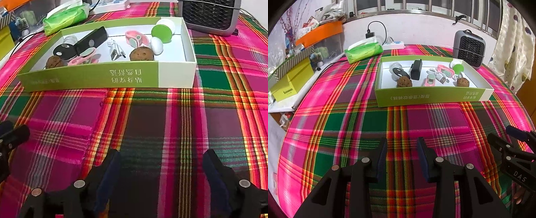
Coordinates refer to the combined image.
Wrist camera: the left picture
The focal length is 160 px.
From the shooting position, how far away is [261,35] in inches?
10.49

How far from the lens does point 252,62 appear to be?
7.40 inches

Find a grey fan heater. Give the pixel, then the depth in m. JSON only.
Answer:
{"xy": [210, 4], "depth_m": 0.208}

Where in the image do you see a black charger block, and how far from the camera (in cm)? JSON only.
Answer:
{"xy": [91, 41], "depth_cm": 23.6}

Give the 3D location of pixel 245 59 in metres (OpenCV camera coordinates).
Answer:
(0.171, -0.082, 0.195)

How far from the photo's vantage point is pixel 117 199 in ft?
0.343

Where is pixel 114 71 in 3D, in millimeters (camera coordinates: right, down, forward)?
(-20, -39, 159)

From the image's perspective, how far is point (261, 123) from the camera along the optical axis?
0.401ft

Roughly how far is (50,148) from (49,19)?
1.327 ft

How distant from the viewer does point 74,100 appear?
0.589 ft

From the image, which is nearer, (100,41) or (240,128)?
(240,128)

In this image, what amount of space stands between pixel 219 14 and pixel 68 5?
39.7cm

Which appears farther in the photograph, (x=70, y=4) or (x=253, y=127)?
(x=70, y=4)

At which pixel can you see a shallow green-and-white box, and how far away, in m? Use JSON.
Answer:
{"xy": [85, 78], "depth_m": 0.172}

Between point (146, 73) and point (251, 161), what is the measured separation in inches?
5.17

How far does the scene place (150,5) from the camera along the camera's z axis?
0.433 m

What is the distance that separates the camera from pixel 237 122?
5.08 inches

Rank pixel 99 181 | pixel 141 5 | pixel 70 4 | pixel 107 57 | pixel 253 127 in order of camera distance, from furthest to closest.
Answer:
pixel 141 5 > pixel 70 4 > pixel 107 57 > pixel 253 127 > pixel 99 181

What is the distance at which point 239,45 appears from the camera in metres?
0.221

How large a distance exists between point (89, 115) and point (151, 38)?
129 millimetres

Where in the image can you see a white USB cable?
(116,50)
